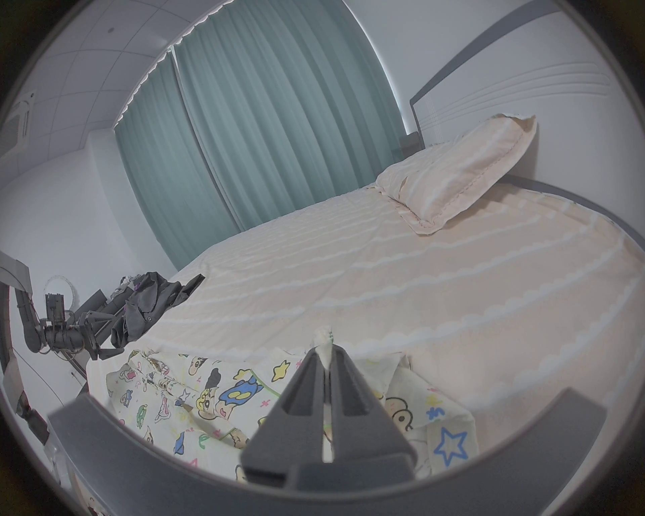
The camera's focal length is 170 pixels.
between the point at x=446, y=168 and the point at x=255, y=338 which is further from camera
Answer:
the point at x=446, y=168
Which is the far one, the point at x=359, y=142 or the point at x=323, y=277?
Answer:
the point at x=359, y=142
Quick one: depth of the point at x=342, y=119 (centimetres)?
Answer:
roughly 115.3 cm
